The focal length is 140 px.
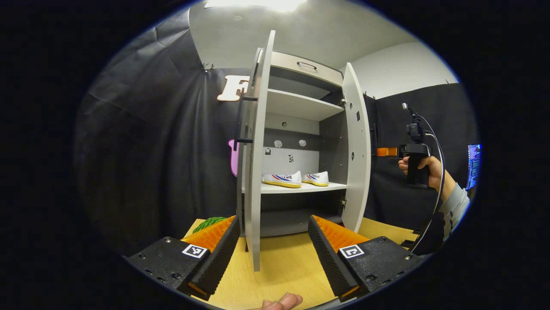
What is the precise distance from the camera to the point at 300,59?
1.924 ft

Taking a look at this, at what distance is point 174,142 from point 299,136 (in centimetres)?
82.8

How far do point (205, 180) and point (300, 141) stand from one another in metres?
0.717

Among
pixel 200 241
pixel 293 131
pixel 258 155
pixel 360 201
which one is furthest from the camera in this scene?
pixel 293 131

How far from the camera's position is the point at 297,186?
541 millimetres

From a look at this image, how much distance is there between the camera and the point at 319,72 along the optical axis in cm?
60.6

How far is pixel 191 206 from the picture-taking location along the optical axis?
80.1 cm

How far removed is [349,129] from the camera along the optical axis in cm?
59.5

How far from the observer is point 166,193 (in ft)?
2.105

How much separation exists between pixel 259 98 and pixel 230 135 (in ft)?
2.473

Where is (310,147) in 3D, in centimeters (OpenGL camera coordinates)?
(22.5, 6.8, -84.5)

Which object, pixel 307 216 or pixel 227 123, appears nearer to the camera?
pixel 307 216

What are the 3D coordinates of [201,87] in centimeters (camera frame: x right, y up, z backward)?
(-63.8, 67.8, -92.2)

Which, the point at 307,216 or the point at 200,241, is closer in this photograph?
the point at 200,241

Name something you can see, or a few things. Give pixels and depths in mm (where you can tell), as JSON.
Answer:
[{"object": "light wooden table", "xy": [283, 267]}, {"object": "grey sleeve", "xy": [456, 205]}, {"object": "tall pale grey shoe cabinet", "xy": [300, 106], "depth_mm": 676}]

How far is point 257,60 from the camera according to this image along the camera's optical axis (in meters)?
0.493

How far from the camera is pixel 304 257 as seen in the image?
1.295 feet

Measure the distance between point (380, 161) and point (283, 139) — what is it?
757mm
